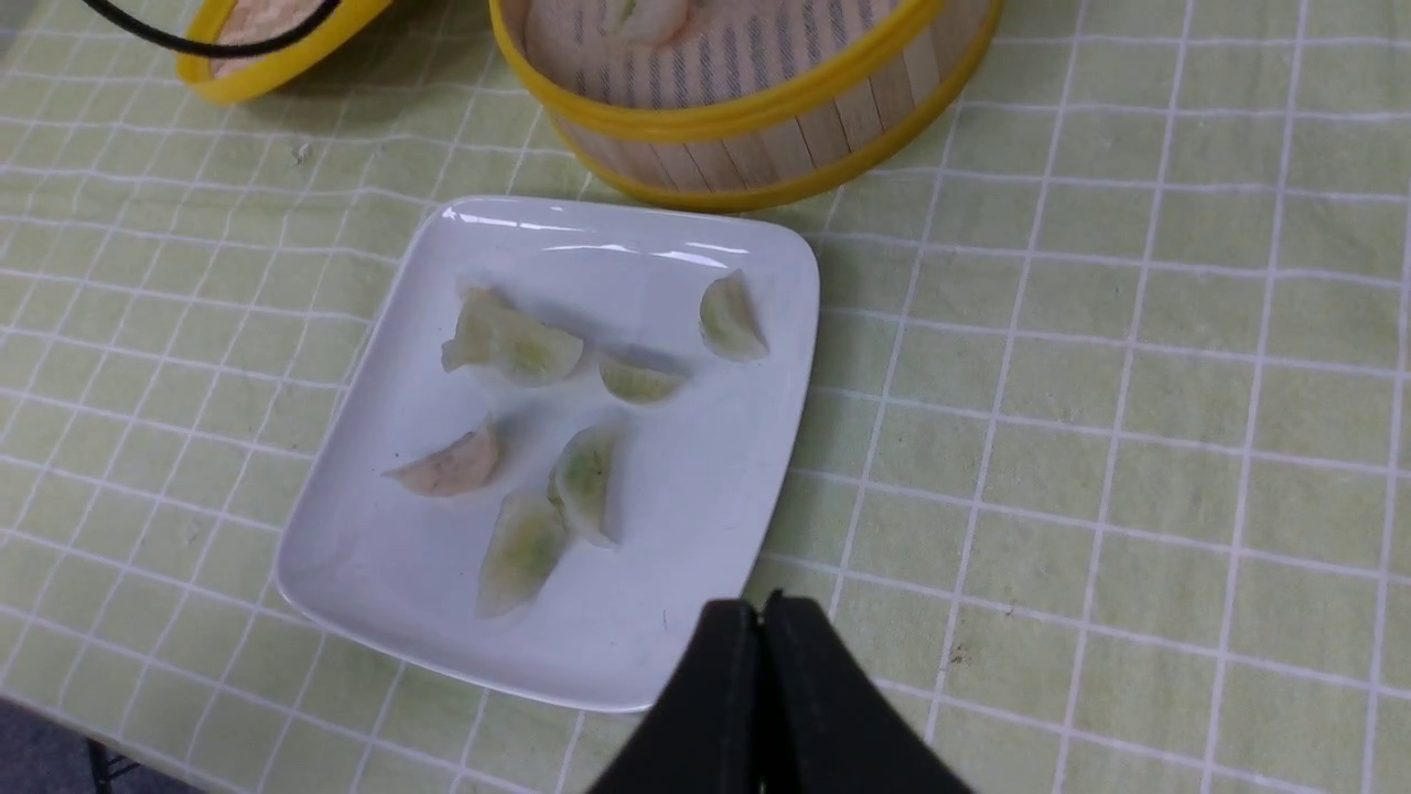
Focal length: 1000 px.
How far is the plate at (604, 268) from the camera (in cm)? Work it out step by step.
Physical size ~ 23.7 cm
Edges: (471, 680), (639, 210)
Size in the image = sqrt((639 - 471)**2 + (680 - 210)**2) = 499 px
Depth = focal length * physical size / size in the image = 1000 * 23.7 / 499 = 47.5 cm
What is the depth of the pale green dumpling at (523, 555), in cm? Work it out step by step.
Physical size ~ 5.4 cm
Edges: (505, 613), (543, 497)
Size in the image = sqrt((543 - 505)**2 + (613 - 497)**2) = 122 px
Depth = focal length * physical size / size in the image = 1000 * 5.4 / 122 = 44.3 cm
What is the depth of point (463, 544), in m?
0.471
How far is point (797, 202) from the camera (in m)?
0.490
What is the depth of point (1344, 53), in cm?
42.7
